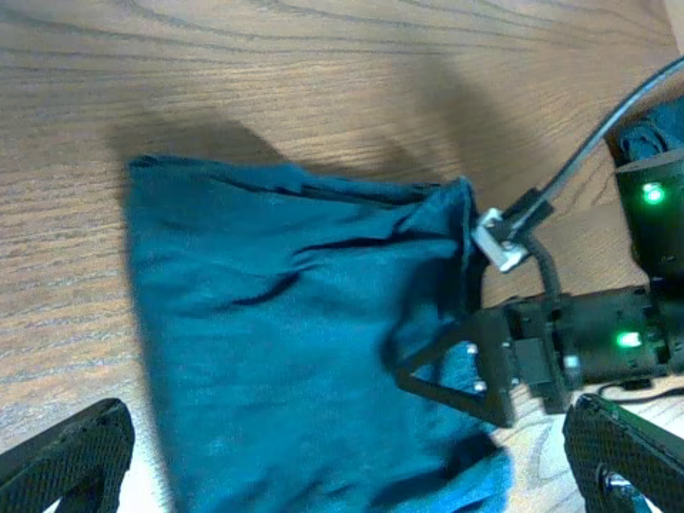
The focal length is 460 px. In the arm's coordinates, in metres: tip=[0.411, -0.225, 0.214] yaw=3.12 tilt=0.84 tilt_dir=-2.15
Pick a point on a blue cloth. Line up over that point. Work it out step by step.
Blue cloth: at (307, 272)
Spot straight below the gripper: (164, 379)
Offset right in the picture ≈ 0.087 m
Offset up in the picture ≈ 0.073 m
Picture right, in the arm's axes = (cos(yaw), sin(yaw)) = (cos(3.12), sin(3.12)) = (-1.000, 0.022)
Picture up, in the arm's axes = (-sin(yaw), cos(yaw)) = (-0.022, -1.000)
Move = offset right * picture right + offset up * picture up = 0.087 * (-1.000, 0.022) + 0.073 * (-0.022, -1.000) = (-0.089, -0.071) m
Goal = tip + move = (0.411, -0.225) + (-0.089, -0.071) = (0.322, -0.296) m
Length of the move = sqrt((-0.089)^2 + (-0.071)^2) = 0.114 m
Lined up to begin with (within 0.02 m)? 0.114 >= 0.02, so no
